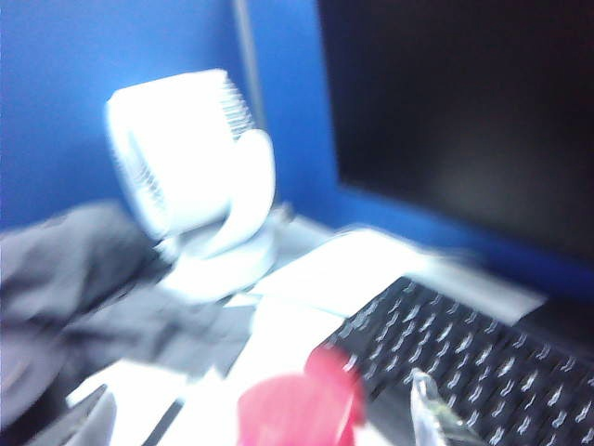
Is the gap between the fingertips and the white fan smaller than 0.2 meters? Reply YES or NO. -> NO.
